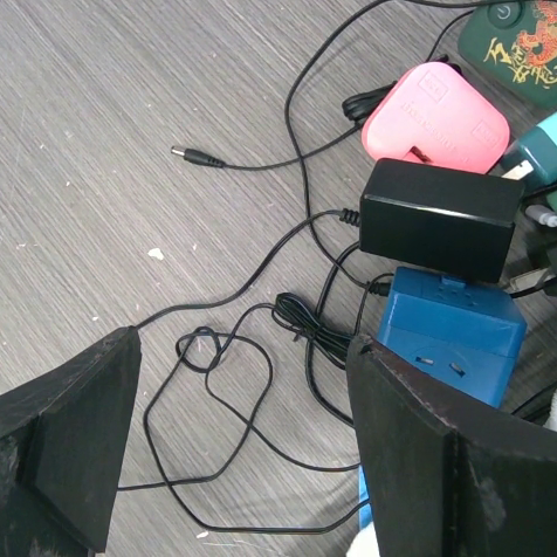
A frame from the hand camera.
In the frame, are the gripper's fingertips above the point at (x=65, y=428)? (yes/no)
yes
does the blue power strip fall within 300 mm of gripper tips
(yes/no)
yes
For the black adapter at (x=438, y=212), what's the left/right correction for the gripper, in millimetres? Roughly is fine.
right 88
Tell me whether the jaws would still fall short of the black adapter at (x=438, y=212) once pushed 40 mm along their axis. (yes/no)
yes
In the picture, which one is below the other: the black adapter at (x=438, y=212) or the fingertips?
the fingertips
